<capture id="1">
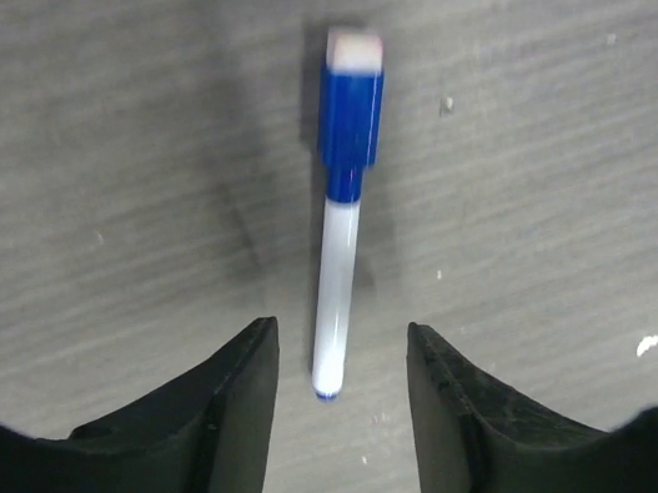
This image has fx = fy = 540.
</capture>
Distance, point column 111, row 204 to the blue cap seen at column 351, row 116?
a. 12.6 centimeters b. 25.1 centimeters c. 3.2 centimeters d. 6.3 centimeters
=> d.
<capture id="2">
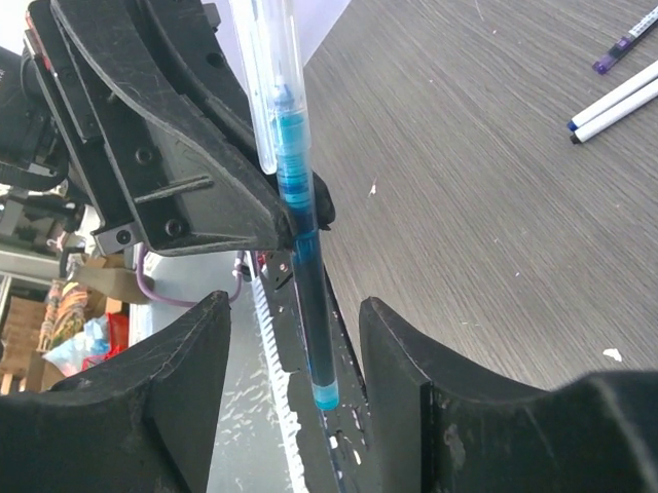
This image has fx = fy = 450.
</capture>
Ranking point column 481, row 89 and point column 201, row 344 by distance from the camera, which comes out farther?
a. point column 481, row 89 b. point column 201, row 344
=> a.
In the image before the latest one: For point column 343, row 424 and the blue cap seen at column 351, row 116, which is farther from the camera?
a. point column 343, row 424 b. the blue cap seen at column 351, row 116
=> a.
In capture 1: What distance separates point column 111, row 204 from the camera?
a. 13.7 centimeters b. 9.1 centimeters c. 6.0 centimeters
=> a.
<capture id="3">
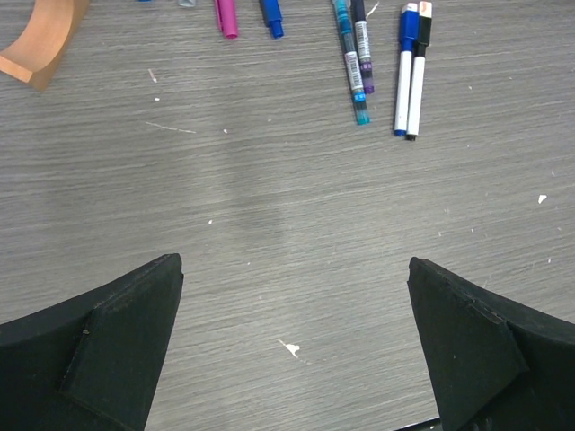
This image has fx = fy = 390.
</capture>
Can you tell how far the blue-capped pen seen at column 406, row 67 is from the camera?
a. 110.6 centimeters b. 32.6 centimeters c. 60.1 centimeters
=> b.
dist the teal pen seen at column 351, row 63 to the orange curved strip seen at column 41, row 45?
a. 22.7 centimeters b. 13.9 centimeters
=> a.
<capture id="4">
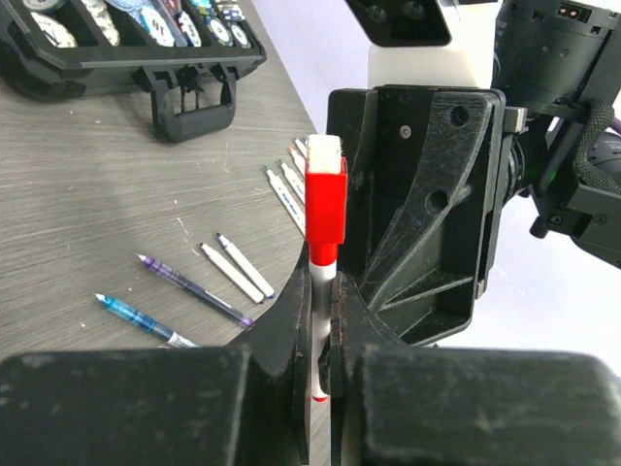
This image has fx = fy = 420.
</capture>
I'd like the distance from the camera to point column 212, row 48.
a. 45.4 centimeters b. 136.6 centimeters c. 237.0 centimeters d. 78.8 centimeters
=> a.
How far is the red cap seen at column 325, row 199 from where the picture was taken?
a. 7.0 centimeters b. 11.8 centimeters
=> b.
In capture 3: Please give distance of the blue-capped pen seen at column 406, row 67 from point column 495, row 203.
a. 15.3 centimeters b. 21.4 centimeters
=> a.
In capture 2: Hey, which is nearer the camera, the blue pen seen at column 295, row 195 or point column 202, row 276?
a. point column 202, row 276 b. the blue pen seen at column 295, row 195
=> b.
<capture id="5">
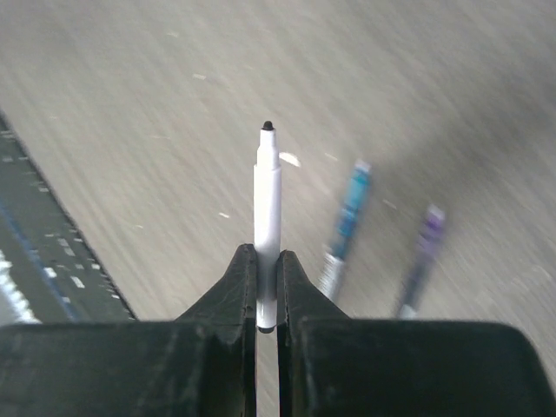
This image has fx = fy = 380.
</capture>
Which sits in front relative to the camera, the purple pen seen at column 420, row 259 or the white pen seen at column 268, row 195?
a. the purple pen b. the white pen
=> b.
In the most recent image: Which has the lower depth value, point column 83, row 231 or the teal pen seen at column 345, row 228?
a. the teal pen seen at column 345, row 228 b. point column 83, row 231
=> a.
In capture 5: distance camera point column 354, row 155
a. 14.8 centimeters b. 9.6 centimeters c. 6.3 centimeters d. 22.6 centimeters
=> d.
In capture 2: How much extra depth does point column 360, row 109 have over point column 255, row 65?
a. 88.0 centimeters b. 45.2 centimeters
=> b.
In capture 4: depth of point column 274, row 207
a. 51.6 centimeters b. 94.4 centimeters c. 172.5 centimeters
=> a.
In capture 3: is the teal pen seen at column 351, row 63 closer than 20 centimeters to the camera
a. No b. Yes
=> a.
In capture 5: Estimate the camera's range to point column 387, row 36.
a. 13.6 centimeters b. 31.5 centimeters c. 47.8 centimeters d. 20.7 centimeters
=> d.
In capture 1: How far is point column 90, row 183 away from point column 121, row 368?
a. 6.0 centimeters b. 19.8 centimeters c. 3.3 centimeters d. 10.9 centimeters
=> a.
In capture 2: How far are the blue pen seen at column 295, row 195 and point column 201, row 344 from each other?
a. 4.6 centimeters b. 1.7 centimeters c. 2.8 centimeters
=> a.
